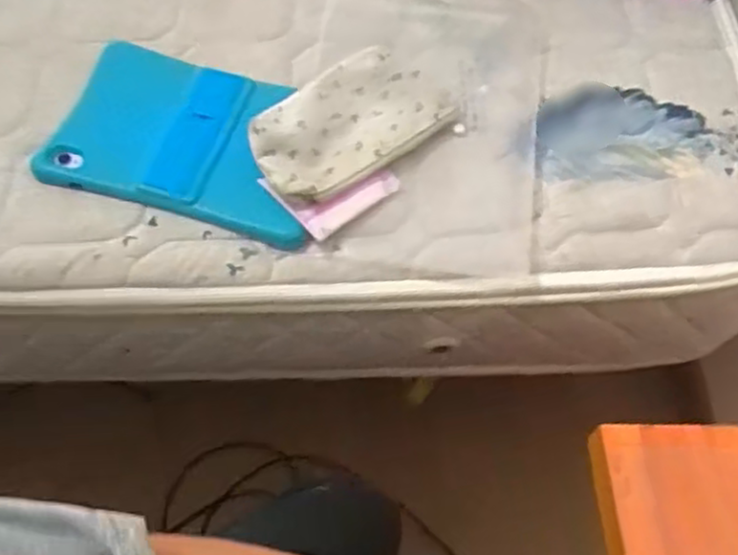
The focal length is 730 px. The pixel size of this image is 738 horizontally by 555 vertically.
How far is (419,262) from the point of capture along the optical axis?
26.00 inches

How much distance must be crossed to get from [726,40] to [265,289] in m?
0.577

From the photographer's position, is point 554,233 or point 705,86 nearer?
point 554,233

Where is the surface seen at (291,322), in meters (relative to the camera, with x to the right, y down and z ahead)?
(-0.072, 0.042, 0.679)

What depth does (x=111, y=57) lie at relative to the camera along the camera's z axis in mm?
760

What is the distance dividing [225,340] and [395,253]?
0.189 meters

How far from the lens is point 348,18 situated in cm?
82.5

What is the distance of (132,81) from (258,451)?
0.618 metres

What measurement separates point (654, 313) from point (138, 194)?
490 mm

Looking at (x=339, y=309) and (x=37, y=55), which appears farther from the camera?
(x=37, y=55)

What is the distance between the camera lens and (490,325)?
2.274 feet

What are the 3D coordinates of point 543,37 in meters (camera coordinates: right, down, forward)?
(0.191, -0.262, 0.805)

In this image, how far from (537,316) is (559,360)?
0.126 meters

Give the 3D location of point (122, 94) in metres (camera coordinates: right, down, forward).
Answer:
(-0.247, -0.184, 0.737)

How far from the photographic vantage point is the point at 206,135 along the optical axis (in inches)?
27.64

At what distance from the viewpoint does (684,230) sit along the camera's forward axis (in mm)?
671

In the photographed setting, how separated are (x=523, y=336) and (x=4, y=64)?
59.6 cm

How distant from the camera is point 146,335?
696mm

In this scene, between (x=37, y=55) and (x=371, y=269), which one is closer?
(x=371, y=269)

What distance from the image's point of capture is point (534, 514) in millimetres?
1167

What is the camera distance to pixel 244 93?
72.8cm
